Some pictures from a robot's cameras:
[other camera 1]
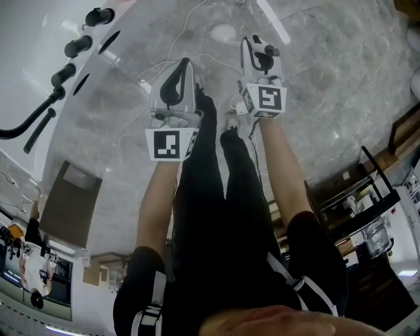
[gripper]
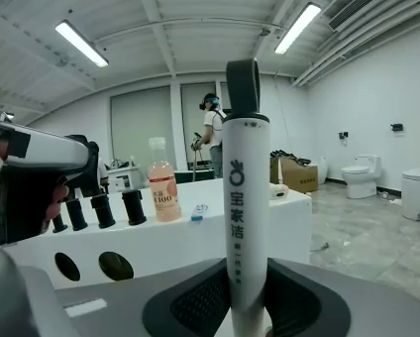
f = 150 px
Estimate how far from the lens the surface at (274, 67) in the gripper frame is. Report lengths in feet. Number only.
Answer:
9.2
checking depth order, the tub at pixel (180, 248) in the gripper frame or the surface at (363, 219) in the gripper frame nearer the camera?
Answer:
tub at pixel (180, 248) in the gripper frame
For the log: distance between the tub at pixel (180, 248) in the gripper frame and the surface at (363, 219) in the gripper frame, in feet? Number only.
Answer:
5.3
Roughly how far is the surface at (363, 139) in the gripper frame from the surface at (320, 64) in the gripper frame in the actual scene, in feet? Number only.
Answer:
5.3
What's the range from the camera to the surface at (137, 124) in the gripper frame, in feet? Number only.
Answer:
10.7
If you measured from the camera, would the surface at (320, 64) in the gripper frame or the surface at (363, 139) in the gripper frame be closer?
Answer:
surface at (363, 139) in the gripper frame
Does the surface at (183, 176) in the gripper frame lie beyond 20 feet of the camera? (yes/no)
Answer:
no
